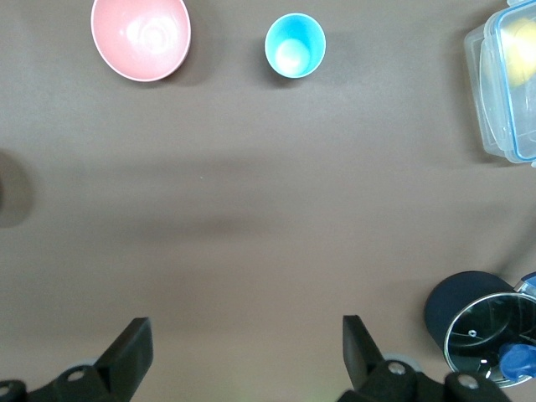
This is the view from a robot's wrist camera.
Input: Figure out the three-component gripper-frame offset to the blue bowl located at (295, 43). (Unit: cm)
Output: 5.2 cm right, then 25.8 cm up, then 35.0 cm forward
